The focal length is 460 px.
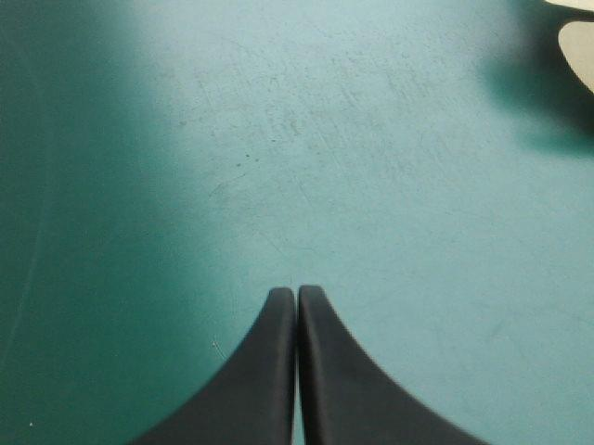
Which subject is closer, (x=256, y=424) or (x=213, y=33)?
(x=256, y=424)

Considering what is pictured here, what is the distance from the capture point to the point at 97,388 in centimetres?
28.5

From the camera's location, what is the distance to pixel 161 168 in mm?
396

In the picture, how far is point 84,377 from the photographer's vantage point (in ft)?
0.949

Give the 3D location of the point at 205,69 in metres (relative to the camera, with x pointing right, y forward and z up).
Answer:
(-0.091, 0.476, 0.134)

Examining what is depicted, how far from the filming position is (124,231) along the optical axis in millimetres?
357

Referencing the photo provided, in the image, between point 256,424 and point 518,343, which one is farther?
point 518,343

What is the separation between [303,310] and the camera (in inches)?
3.98

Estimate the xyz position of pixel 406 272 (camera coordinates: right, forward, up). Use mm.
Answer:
(80, 327, -52)

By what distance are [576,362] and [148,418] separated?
262mm

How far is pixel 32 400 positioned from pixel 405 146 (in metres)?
0.329

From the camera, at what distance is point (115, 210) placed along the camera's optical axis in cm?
36.9

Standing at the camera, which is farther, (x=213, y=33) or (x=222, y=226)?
(x=213, y=33)

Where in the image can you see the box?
[581, 50]

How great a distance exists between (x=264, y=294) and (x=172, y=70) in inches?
10.81

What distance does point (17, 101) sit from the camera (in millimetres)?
451

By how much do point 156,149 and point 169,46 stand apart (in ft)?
0.502

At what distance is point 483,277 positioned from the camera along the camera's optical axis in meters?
0.322
